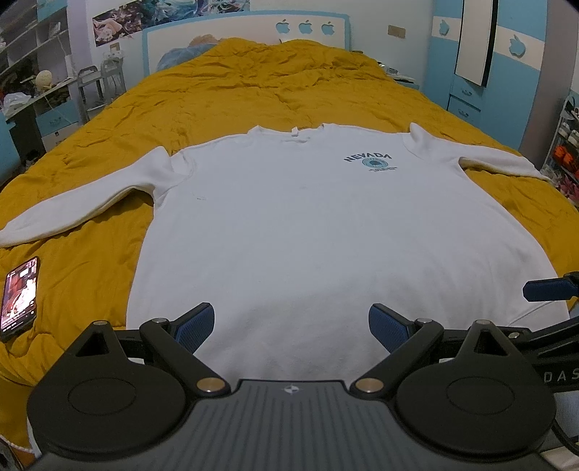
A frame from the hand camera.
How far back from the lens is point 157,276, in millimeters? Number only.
209

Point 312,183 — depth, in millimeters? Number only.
352

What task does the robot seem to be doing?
Probably folding or laying out a garment.

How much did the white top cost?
Can't tell from the photo.

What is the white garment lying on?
A bed with a yellow cover.

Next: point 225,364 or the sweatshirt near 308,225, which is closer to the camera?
point 225,364

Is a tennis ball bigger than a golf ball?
Yes, a tennis ball is bigger than a golf ball.

